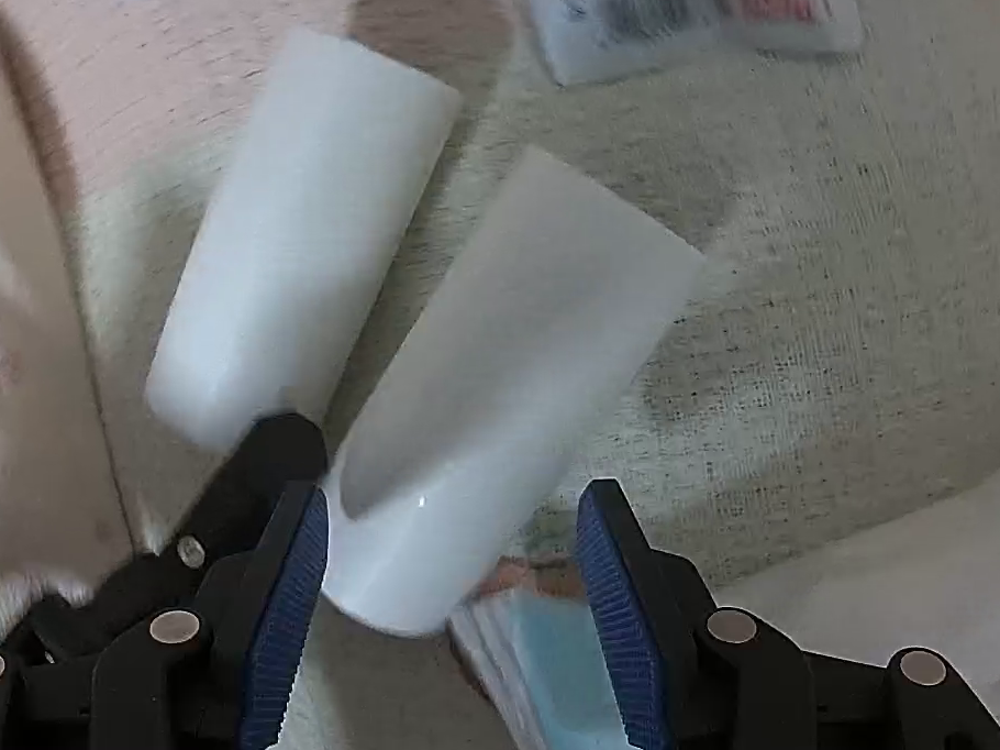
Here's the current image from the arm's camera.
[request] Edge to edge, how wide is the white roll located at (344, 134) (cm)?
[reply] 4.1 centimetres
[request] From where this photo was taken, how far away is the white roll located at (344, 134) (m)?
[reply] It's about 0.127 metres away.
